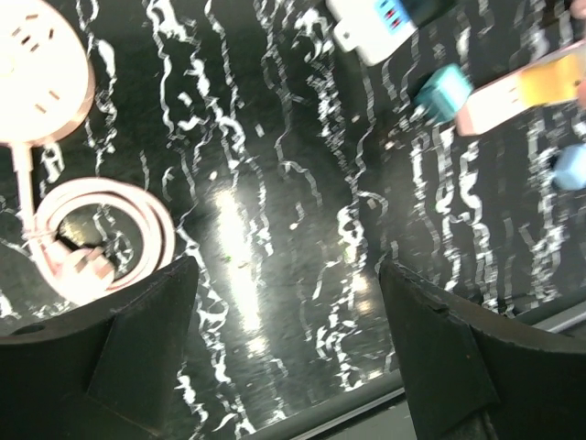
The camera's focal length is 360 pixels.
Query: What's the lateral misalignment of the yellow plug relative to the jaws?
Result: Probably 27cm right.
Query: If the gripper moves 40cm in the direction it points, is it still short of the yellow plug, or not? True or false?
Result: false
